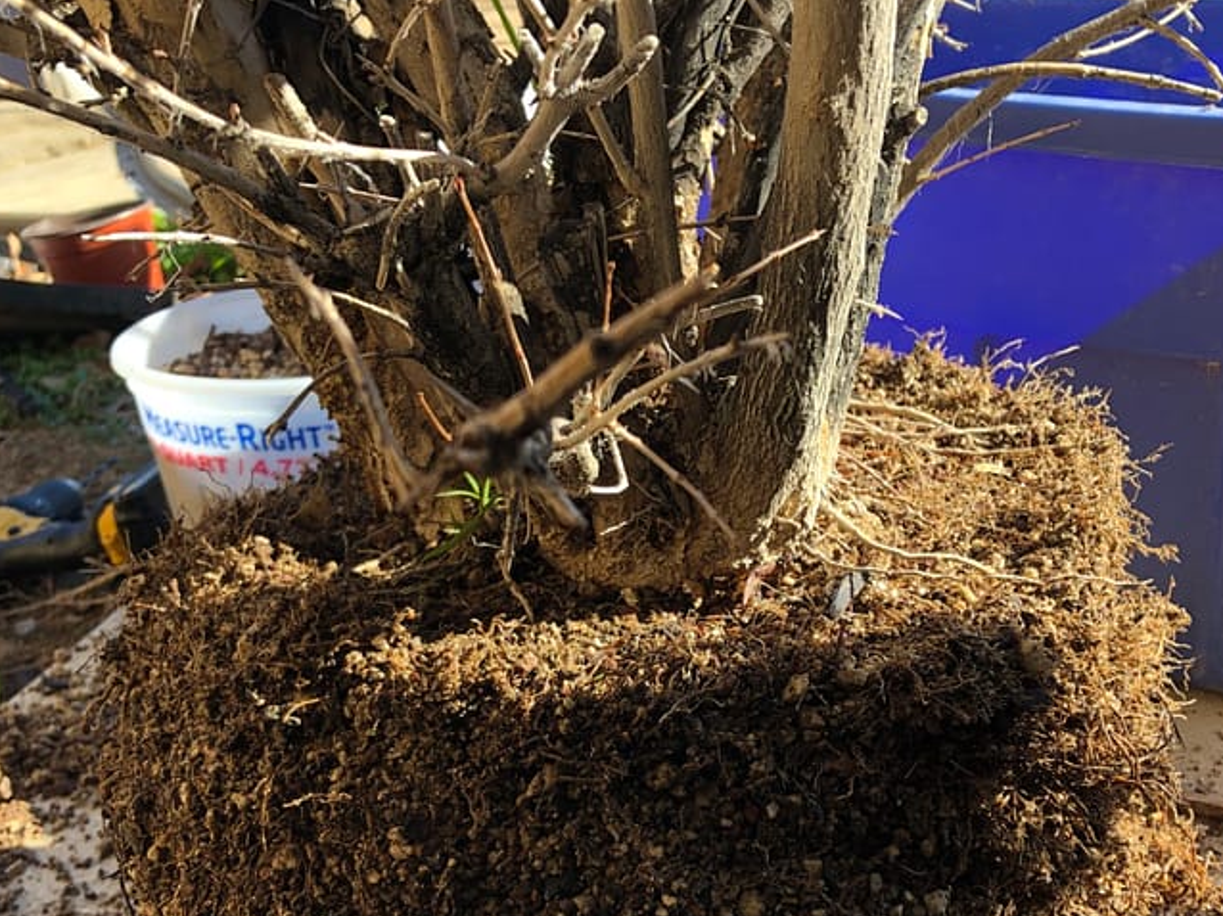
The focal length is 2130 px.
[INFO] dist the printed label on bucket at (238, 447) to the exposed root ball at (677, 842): 58.6 centimeters
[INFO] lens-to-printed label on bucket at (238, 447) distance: 132.2 centimeters
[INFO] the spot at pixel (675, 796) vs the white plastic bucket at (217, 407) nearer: The spot at pixel (675, 796)
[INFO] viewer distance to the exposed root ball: 84.3 centimeters
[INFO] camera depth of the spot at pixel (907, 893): 85.4 centimeters
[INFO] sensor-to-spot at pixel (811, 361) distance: 87.7 centimeters
